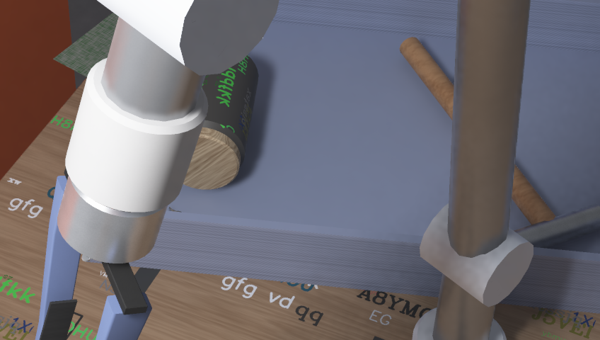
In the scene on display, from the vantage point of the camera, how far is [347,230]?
141.6cm

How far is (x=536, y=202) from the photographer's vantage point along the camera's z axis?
1.517 meters

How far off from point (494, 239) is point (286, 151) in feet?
1.299

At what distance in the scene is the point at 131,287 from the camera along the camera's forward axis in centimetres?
82.1

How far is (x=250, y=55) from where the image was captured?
169.9 centimetres

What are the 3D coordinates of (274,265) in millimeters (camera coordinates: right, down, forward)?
(-24, 93, 1451)

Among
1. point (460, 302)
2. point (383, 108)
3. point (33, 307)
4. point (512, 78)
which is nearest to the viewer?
point (512, 78)

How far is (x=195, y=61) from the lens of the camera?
2.360 feet

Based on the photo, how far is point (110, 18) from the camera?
5.708 feet

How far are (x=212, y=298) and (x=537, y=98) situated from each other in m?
0.460

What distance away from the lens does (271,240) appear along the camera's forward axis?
4.678 ft

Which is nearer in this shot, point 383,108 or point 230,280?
point 230,280

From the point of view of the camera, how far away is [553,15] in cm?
169.4

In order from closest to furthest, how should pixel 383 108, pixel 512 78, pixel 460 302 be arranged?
pixel 512 78
pixel 460 302
pixel 383 108

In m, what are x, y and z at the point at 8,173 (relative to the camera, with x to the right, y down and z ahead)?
(-0.304, 0.003, 1.557)

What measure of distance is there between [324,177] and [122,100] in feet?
2.680

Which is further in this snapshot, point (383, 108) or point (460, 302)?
point (383, 108)

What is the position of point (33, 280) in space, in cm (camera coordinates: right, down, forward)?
(-26.0, 10.7, 145.6)

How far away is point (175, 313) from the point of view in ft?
4.703

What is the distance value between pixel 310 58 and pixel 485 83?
0.619 m

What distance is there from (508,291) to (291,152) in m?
0.370

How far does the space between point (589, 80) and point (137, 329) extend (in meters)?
0.977
